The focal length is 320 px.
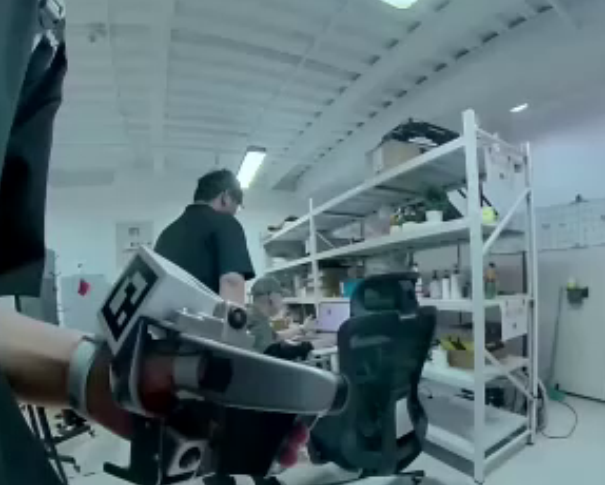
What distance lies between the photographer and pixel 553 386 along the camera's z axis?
213.7cm

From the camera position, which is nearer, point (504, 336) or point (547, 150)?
point (504, 336)

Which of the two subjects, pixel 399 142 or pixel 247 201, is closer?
pixel 399 142

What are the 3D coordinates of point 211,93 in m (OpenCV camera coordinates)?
(-0.910, -1.421, 3.206)

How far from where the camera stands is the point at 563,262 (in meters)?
2.23

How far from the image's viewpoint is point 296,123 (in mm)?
3715

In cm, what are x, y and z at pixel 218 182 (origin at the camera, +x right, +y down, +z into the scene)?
(-73.3, -52.2, 295.3)

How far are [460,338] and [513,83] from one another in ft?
6.54

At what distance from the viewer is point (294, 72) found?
9.396 feet

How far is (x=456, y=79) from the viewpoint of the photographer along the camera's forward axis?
243.2cm

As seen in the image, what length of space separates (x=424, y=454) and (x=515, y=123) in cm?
589.2

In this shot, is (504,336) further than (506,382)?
No

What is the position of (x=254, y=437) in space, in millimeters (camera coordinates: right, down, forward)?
(-43, 136, 212)

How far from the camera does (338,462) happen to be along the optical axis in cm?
116.7

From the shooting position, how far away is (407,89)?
291.9 centimetres

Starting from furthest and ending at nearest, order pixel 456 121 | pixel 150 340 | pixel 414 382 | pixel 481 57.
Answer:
pixel 456 121, pixel 481 57, pixel 414 382, pixel 150 340

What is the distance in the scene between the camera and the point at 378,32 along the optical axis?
7.442 ft

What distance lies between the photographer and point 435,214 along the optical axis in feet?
6.36

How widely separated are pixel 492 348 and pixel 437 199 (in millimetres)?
1042

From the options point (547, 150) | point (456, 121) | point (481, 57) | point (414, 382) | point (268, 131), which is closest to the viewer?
point (414, 382)

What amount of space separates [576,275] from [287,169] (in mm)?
3686

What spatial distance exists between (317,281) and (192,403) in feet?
9.73

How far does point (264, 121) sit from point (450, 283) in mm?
2814
